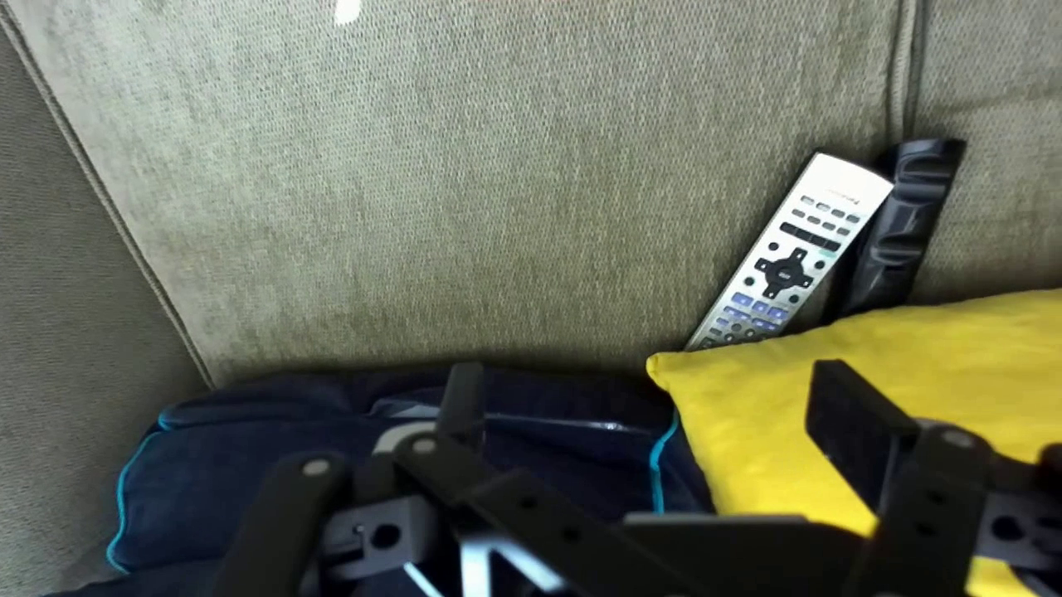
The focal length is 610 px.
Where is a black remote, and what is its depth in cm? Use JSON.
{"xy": [900, 223], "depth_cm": 35.8}
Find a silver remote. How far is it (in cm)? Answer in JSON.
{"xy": [788, 257], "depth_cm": 37.4}
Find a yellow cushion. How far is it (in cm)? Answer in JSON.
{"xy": [938, 357], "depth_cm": 34.1}
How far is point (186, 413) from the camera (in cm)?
46.7
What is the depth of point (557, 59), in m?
0.354
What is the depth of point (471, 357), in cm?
46.7
